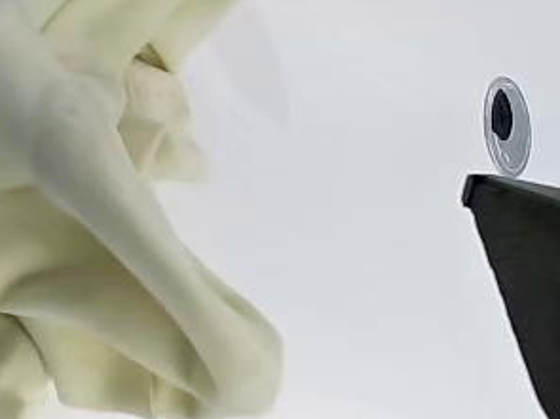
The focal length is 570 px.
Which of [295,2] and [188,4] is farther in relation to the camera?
[295,2]

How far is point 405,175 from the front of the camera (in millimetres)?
281

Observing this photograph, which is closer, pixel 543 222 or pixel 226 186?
pixel 543 222

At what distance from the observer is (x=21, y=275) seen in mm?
115

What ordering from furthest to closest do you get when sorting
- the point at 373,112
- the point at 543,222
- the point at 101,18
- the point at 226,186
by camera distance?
the point at 373,112, the point at 226,186, the point at 101,18, the point at 543,222

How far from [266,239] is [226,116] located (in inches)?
1.87

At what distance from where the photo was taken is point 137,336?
11.7 cm

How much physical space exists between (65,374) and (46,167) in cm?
6.1

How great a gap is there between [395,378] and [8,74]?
22.2cm

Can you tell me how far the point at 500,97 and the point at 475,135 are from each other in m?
0.038

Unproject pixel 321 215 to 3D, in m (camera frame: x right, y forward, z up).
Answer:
(0.016, 0.236, -0.002)

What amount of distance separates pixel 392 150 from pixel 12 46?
0.201 metres

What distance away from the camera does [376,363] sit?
0.262m

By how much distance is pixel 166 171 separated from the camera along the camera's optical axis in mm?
176

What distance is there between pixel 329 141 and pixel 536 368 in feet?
0.520

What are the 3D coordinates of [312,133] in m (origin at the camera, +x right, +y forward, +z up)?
(0.013, 0.232, 0.030)

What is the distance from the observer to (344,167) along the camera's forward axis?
0.809 feet

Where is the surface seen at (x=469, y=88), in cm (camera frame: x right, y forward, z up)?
(10.2, 32.8, 6.7)

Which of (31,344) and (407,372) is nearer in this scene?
(31,344)

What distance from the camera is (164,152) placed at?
6.75 inches

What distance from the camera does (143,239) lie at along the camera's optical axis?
0.325 feet

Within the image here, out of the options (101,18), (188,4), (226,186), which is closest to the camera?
(101,18)

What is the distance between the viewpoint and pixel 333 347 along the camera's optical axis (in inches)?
9.47
